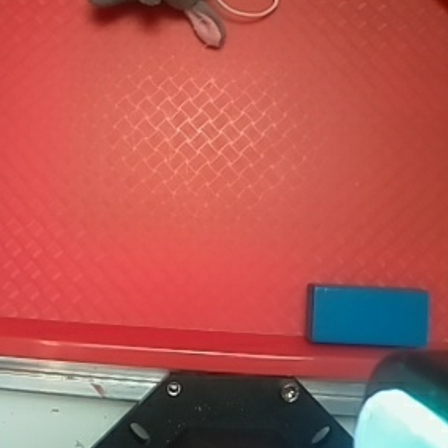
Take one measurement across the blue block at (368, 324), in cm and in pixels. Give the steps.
Physical span ≈ 3.0 cm
Opposite edges: (367, 345), (370, 287)
Apparent span = √((370 - 367)² + (345 - 287)²) = 58 px
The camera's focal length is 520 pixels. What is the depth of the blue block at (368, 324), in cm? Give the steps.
Depth = focal length · physical span / apparent span = 520 · 3.0 / 58 = 26.9 cm
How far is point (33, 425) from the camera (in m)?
0.29
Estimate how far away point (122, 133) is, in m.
0.30
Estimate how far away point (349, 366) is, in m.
0.26
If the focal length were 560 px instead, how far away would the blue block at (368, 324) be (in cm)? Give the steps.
Depth = focal length · physical span / apparent span = 560 · 3.0 / 58 = 29.0 cm
